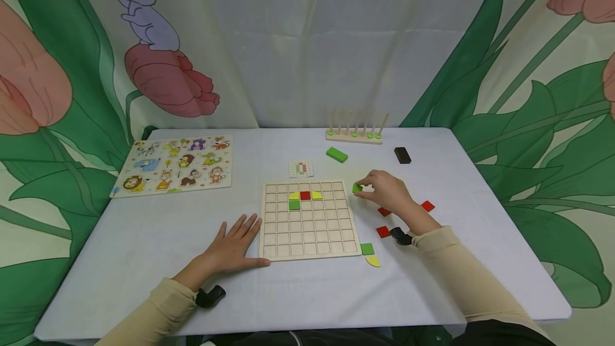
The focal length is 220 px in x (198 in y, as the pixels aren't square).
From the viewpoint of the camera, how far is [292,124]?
0.773 m

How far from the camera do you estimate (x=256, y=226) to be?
0.517 metres

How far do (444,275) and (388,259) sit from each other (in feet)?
0.412

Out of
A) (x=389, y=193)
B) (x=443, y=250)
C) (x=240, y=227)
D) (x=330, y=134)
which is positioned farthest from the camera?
(x=330, y=134)

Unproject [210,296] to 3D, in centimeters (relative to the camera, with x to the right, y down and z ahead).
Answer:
(-17.5, 25.4, 41.7)

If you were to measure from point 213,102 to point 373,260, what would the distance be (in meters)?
0.618

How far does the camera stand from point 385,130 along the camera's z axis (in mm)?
777

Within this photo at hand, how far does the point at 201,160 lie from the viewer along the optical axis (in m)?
0.654

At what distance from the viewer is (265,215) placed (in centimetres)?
54.5

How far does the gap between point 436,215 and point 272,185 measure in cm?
42.6

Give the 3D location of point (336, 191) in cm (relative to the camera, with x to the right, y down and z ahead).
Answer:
(8.4, 5.3, 59.4)

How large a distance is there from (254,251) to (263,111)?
1.504ft

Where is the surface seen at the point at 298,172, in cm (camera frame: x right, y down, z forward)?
(-1.8, -0.3, 63.9)

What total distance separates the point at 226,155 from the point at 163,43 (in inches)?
12.70

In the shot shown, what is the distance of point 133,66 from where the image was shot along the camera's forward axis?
56.1cm

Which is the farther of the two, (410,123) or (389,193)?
(410,123)

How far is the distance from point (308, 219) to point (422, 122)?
548 millimetres

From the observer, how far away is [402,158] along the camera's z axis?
67.4 cm

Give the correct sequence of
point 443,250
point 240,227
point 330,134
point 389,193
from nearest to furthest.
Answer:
point 443,250 < point 389,193 < point 240,227 < point 330,134

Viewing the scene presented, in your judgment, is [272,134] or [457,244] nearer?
[457,244]

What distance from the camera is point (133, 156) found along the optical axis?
65.4cm

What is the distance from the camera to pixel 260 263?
18.14 inches
